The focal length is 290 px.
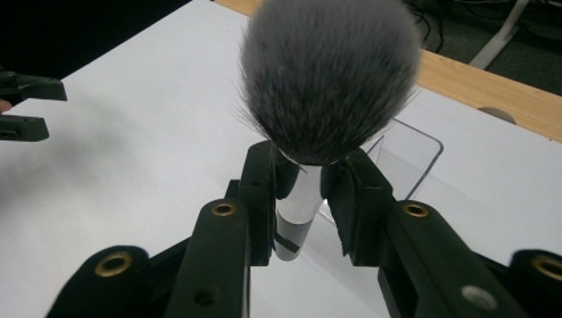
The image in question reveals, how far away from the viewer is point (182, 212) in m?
0.304

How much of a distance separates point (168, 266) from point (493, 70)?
5.574 ft

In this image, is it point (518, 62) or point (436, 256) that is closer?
point (436, 256)

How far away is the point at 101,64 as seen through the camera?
477 mm

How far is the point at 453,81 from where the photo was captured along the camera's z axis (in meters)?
0.390

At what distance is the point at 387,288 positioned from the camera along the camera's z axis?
73 mm

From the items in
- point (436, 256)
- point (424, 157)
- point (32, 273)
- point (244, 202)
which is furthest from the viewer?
point (32, 273)

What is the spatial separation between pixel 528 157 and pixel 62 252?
0.485m

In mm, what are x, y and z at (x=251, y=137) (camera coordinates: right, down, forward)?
(-35, -28, 349)

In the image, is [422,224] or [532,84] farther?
[532,84]

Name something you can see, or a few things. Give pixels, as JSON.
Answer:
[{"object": "bristles", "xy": [329, 84]}]

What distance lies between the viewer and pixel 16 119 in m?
0.243

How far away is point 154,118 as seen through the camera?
390 mm

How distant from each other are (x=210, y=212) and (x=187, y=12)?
571mm

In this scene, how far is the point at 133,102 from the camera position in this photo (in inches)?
16.24

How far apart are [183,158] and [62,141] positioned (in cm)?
18.3

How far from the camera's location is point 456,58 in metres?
1.418

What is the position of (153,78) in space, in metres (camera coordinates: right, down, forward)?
(-0.194, -0.124, 0.439)
